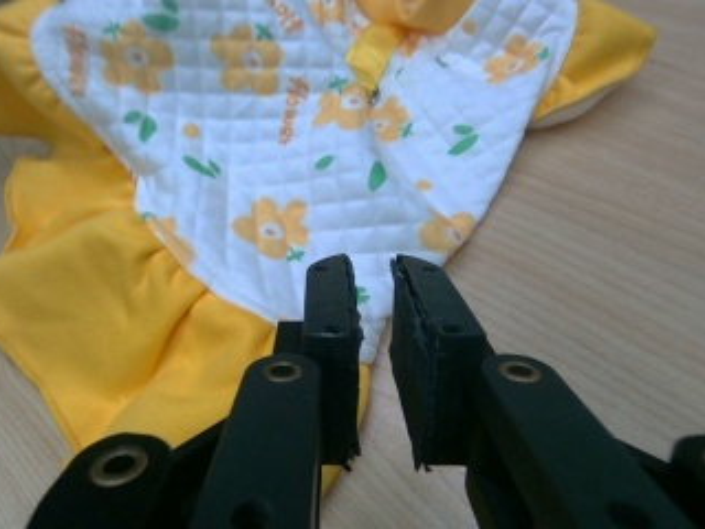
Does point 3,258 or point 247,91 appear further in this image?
point 247,91

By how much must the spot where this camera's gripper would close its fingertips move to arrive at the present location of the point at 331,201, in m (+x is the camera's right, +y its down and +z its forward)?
(-0.011, -0.030, 0.069)

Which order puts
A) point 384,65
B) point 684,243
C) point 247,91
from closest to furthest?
point 684,243 → point 247,91 → point 384,65

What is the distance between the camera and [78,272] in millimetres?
171

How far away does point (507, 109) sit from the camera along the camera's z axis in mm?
207

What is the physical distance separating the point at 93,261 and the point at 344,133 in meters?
0.107

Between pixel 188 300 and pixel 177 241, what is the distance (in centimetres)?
2.5

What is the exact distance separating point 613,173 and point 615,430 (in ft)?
0.352

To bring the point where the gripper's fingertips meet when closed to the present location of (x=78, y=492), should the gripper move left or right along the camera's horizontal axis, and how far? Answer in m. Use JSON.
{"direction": "left", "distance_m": 0.032}

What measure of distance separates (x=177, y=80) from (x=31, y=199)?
8.9 centimetres

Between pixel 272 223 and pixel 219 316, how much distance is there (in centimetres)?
4.1

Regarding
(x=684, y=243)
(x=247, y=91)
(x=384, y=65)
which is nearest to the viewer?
(x=684, y=243)

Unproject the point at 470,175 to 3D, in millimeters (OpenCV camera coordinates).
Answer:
(48, -36, 197)

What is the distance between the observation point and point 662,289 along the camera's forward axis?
16.9 cm

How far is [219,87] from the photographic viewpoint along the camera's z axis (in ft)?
0.653

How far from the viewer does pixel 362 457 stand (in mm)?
147

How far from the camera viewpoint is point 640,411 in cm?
14.8

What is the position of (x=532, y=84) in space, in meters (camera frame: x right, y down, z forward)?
(0.076, -0.077, 0.207)

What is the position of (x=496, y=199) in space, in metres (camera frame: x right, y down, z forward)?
(0.059, -0.027, 0.199)

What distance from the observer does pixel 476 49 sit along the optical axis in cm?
22.2

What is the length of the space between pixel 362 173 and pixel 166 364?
100 millimetres

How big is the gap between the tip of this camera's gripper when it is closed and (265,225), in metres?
0.082

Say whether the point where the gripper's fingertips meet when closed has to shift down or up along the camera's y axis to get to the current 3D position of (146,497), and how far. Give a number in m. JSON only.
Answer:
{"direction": "down", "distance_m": 0.018}

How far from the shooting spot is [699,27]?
0.248 meters

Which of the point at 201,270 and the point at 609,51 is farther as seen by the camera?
the point at 609,51

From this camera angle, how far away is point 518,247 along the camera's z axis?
185 mm

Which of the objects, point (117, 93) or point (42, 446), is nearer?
point (42, 446)
